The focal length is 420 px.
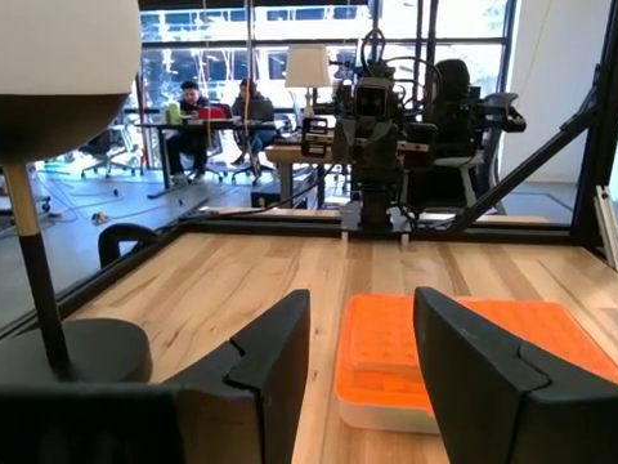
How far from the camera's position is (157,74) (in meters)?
4.49

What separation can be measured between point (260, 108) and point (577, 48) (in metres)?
2.90

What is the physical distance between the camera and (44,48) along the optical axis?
25.1 cm

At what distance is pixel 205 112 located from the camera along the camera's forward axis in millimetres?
4145

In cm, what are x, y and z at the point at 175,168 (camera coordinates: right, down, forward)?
(-140.1, -67.1, 446.5)

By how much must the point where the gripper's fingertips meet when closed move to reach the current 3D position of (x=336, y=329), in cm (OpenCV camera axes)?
(1.7, 8.9, 36.0)

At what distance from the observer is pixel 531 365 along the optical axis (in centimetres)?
6.3

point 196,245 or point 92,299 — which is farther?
point 196,245

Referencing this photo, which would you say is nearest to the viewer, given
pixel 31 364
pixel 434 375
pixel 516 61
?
pixel 434 375

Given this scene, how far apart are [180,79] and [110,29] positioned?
4.57 metres

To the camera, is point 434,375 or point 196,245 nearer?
point 434,375

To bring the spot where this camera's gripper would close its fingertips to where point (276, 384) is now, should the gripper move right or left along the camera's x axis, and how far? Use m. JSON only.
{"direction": "left", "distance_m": 0.020}

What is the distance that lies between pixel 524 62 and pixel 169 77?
11.619 ft

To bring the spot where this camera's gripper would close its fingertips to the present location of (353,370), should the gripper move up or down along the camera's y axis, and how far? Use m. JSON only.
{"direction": "down", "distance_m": 0.084}

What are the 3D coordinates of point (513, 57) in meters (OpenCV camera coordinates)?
(1.895, -1.619, 3.786)

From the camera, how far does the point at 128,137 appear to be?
4821 mm

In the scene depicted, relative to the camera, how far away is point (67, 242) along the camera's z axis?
3153 millimetres

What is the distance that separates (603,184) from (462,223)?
0.23 meters

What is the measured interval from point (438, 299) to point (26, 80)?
10.57 inches

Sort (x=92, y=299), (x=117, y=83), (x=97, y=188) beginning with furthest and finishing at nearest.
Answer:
(x=97, y=188), (x=92, y=299), (x=117, y=83)

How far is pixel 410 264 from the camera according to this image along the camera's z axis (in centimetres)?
64.3

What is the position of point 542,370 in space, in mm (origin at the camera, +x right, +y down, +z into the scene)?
(36, 21, 62)

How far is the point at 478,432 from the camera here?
2.75 inches

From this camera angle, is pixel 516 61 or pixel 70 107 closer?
pixel 70 107

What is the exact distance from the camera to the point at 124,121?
476.2 centimetres

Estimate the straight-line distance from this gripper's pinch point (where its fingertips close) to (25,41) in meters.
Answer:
0.26

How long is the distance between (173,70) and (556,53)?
3.76 m
